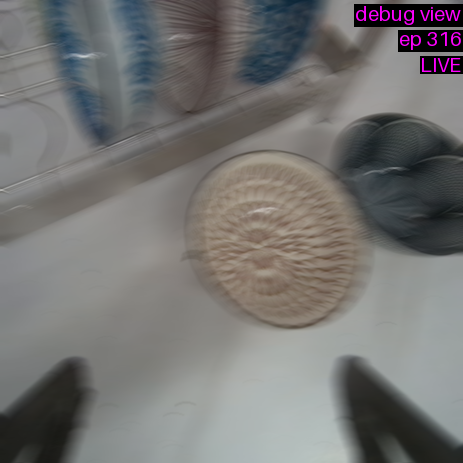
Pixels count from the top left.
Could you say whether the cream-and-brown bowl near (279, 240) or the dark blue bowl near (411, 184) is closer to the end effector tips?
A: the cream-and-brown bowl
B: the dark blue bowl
A
